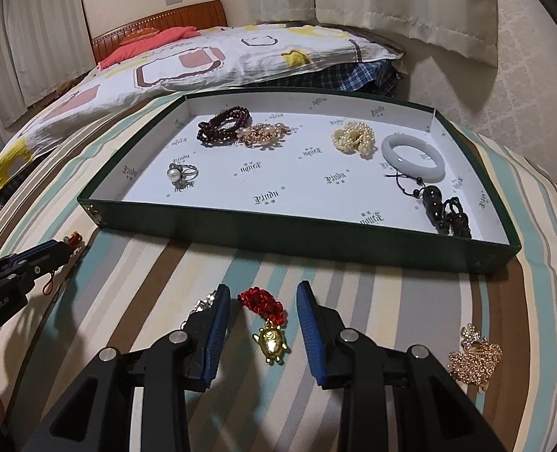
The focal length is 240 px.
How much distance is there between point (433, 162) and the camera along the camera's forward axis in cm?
20.6

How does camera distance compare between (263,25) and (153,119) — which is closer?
(153,119)

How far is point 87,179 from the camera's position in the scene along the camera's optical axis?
0.22m

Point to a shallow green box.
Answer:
(309, 242)

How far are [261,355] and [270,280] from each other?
0.04 metres

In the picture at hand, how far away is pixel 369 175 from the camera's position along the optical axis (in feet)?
0.62

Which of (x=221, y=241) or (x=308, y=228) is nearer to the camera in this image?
(x=308, y=228)

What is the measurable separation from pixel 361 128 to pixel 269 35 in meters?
0.75

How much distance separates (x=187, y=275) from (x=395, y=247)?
0.12 m

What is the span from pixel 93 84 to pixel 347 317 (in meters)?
0.93

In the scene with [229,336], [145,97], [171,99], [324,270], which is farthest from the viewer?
[145,97]

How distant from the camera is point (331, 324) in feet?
0.28

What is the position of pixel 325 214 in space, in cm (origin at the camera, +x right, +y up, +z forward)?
(3.2, 0.8, 16.5)

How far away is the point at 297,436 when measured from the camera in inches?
3.10

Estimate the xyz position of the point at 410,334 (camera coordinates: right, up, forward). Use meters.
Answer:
(0.073, -0.058, 0.108)

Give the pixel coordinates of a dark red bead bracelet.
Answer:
(224, 123)

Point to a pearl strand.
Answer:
(353,138)

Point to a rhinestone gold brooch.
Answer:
[473,355]

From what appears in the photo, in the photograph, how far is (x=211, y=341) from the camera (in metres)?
0.07

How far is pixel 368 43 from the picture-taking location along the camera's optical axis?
0.64m

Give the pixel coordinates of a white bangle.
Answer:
(413,157)

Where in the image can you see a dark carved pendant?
[444, 211]

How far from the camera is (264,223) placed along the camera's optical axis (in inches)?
4.84
